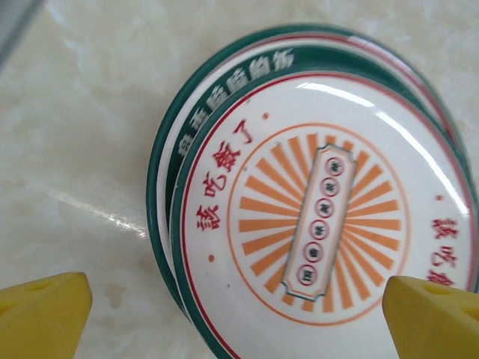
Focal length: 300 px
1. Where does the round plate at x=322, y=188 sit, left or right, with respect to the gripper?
right
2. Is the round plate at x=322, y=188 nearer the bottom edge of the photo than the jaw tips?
no
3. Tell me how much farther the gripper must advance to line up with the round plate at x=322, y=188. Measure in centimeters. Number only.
7.6
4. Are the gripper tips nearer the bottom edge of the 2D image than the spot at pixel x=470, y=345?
no
